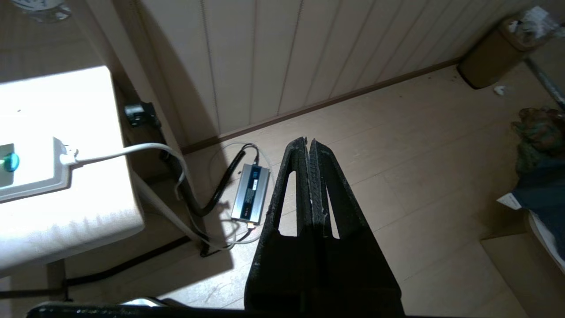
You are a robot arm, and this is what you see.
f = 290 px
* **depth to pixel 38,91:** 38.2cm.
